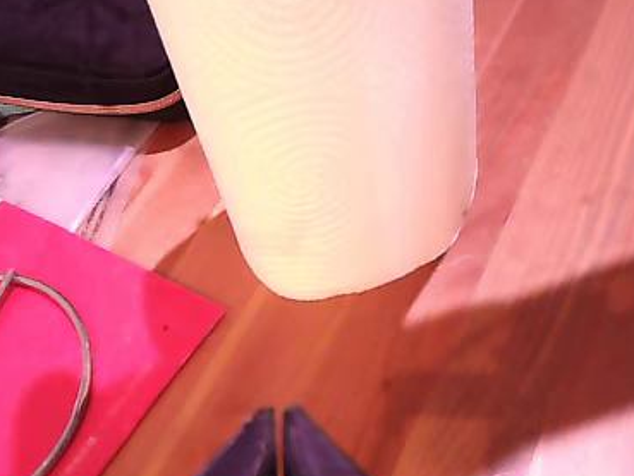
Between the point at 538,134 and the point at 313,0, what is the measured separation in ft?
0.661

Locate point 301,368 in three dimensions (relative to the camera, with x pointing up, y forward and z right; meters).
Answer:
(-0.056, 0.331, -0.007)

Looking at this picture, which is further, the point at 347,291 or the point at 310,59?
the point at 347,291

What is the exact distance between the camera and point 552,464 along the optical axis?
29.0 cm

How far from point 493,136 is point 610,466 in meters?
0.175

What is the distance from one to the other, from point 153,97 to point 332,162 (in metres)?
0.169

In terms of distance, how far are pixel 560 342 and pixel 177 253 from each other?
0.594 feet

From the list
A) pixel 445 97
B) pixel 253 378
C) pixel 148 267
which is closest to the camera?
pixel 445 97

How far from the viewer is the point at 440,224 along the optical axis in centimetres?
34.1

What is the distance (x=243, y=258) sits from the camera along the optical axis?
0.374m

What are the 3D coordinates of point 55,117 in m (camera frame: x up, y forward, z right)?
(0.073, 0.462, -0.158)

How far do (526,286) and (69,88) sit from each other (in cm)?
26.0

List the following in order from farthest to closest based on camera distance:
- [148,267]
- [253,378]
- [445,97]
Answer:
[148,267] → [253,378] → [445,97]

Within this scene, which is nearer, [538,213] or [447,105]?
[447,105]

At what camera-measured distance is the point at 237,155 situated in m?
0.284

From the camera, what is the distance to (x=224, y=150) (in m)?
0.287

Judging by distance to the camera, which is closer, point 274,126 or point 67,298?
point 274,126

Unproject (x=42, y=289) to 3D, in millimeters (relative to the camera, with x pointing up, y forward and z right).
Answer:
(-25, 373, -135)

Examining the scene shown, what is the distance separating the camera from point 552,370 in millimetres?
314

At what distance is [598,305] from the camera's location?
1.084ft

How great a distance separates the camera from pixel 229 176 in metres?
0.300

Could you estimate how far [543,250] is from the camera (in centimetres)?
35.1

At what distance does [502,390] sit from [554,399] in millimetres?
19
